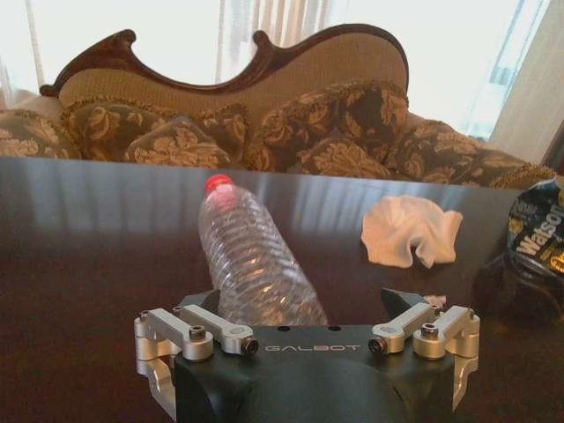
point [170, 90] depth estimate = 1.513 meters
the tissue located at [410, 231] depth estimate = 0.369 meters
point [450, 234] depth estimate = 0.365 meters
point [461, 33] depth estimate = 2.367 meters
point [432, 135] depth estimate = 1.485 meters
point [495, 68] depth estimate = 2.579 meters
